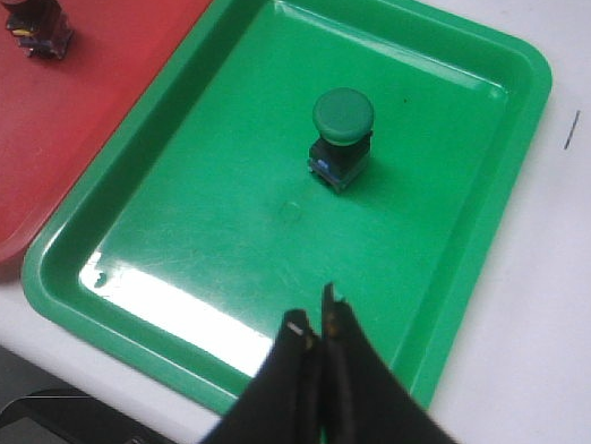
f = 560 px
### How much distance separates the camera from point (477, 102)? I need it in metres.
0.427 metres.

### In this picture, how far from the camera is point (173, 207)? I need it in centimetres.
39.5 centimetres.

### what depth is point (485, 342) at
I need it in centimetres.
35.8 centimetres.

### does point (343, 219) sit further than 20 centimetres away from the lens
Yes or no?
Yes.

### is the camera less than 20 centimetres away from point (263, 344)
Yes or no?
No.

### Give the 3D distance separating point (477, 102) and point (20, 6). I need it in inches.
13.4 inches.

